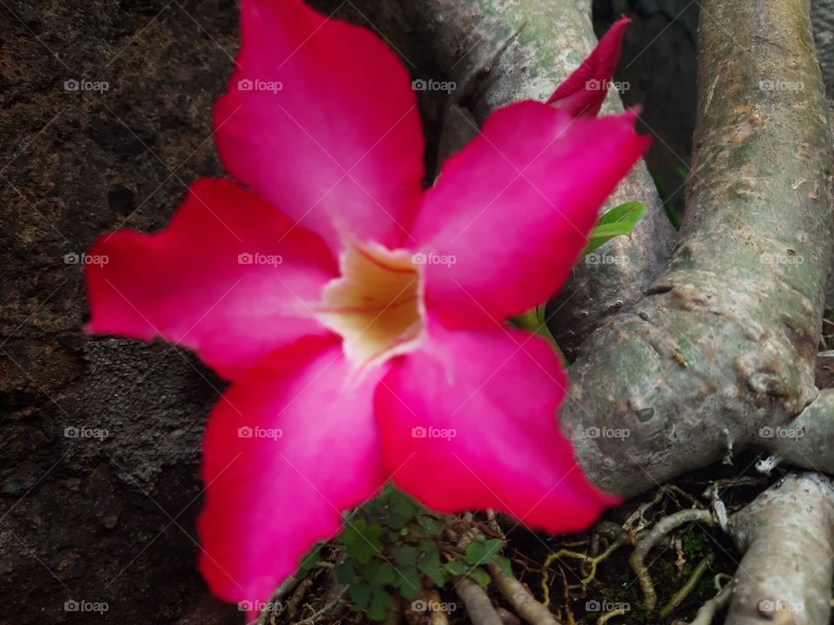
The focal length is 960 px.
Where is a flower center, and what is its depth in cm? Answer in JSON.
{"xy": [374, 304], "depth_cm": 11.6}
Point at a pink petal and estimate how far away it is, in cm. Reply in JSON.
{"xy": [284, 467], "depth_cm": 10.4}
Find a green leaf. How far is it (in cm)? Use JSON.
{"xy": [615, 224], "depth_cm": 13.6}
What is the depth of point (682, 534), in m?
0.153
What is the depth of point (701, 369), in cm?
14.7
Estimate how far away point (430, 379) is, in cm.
10.4
